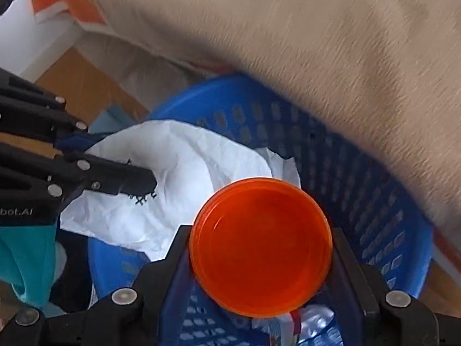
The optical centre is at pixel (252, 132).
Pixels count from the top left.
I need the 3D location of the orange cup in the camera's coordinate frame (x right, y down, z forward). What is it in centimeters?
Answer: (0.1, 3.2, 11.1)
